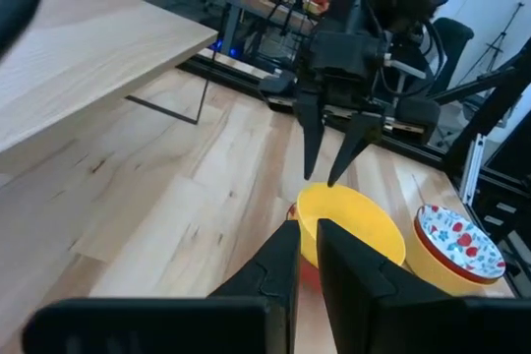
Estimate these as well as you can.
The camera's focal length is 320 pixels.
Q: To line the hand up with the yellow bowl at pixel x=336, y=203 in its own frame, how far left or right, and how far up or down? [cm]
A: right 4.9 centimetres; down 8.6 centimetres
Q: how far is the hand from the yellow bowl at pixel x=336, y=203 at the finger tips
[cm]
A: 24.1 centimetres
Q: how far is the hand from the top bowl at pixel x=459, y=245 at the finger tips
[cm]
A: 41.8 centimetres
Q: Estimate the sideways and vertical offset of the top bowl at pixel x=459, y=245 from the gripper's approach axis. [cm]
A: right 23.9 centimetres; down 18.2 centimetres
